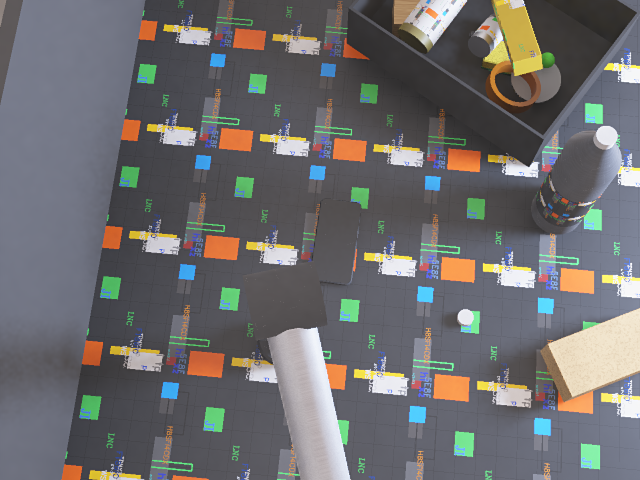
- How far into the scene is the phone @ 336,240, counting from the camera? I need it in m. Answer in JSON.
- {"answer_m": 1.68}
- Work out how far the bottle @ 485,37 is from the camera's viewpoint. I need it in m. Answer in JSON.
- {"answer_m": 1.69}
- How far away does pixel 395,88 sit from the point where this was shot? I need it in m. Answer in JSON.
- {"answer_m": 1.78}
